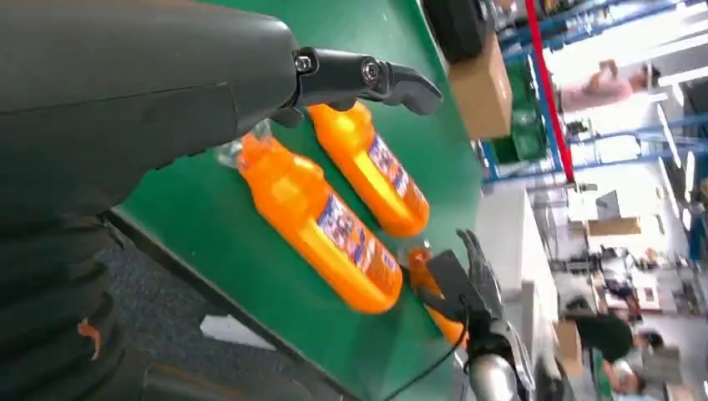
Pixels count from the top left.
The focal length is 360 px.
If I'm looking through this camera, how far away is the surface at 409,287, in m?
0.636 m

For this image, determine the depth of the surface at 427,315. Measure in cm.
68.6 cm

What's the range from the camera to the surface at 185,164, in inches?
12.3 in

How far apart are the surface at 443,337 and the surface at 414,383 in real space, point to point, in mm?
154 mm

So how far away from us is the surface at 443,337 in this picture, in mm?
731 mm

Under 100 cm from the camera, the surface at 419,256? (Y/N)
Y

